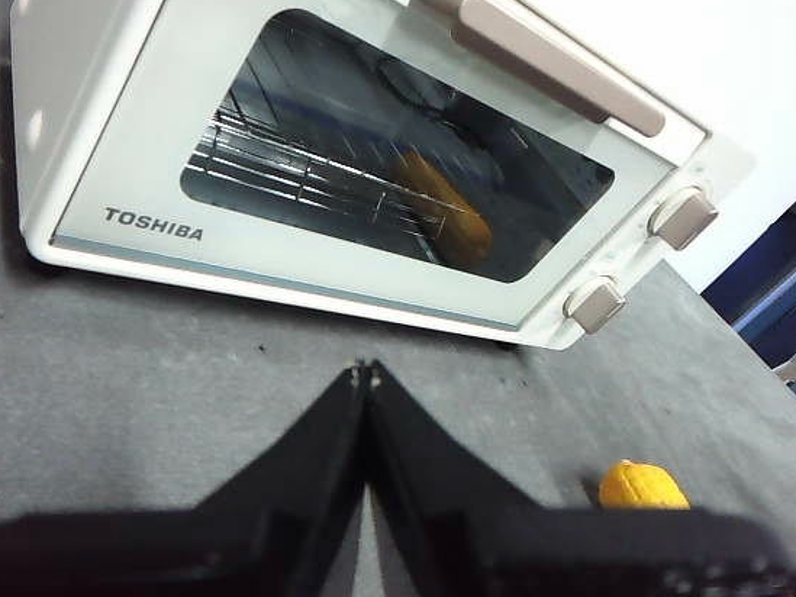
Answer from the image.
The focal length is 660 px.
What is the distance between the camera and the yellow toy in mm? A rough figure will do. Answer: 380
